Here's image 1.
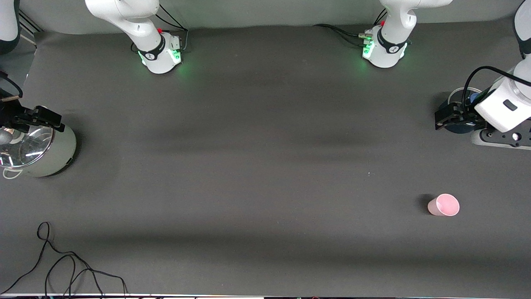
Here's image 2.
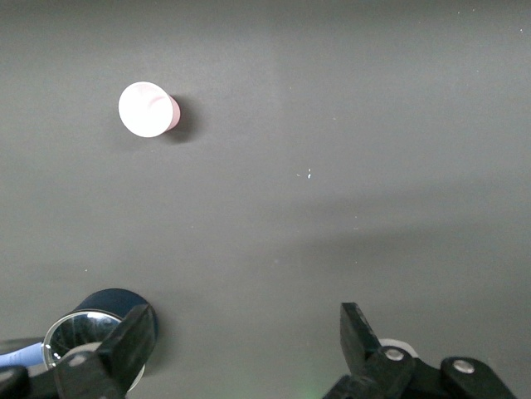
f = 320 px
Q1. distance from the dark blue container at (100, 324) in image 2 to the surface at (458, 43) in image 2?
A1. 0.739 m.

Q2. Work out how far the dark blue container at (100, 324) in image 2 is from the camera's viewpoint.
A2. 0.531 m.

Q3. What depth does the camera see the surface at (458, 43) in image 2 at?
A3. 0.506 m.

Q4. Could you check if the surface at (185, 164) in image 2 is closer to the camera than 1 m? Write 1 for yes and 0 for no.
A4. 1

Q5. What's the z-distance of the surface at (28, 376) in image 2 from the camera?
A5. 0.102 m.

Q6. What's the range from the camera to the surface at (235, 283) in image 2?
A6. 0.601 m.

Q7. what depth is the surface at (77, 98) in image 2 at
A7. 0.527 m.

